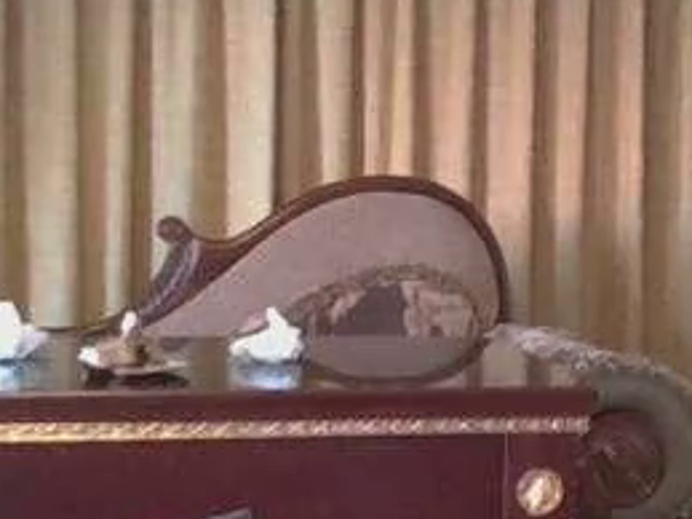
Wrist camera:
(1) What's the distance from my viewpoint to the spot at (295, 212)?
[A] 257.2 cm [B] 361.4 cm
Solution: A
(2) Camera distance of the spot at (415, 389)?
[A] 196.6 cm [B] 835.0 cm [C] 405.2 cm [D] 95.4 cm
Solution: D
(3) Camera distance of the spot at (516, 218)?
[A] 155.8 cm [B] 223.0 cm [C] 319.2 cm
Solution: C
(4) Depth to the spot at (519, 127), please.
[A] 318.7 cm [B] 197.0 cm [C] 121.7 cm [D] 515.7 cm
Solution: A
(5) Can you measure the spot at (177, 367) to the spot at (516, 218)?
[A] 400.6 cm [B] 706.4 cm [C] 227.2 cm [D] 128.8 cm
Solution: C
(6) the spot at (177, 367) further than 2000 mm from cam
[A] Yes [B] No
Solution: B
